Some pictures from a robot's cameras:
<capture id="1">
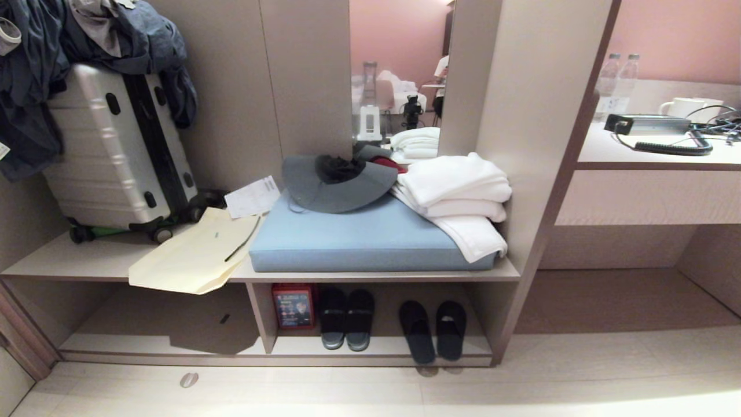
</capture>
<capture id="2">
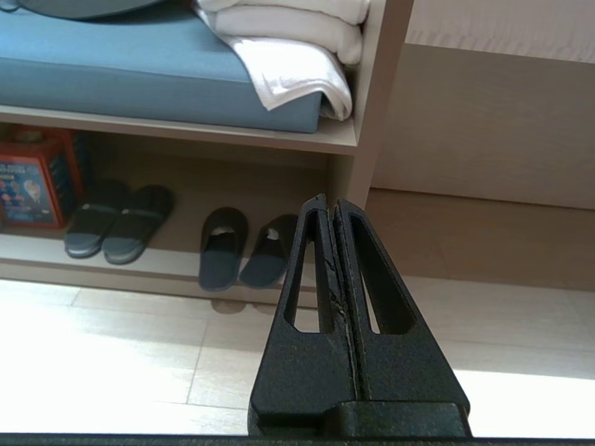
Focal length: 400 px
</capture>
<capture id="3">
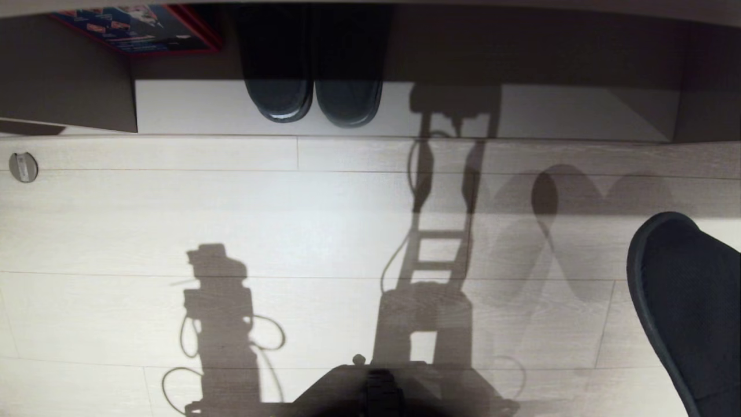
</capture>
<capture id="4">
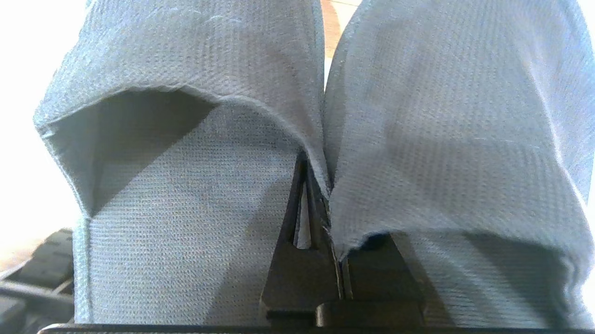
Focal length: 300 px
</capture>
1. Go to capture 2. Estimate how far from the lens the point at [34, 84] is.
It's roughly 66.0 cm from the lens.
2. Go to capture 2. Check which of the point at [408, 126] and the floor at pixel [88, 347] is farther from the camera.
Probably the point at [408, 126].
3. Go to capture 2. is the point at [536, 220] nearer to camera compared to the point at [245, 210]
no
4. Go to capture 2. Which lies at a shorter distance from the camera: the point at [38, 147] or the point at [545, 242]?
The point at [38, 147] is in front.
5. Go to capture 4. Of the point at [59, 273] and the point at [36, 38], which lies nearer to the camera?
The point at [59, 273] is closer.
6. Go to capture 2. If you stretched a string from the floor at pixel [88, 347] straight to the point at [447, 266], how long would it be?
Roughly 89.3 cm in a straight line.
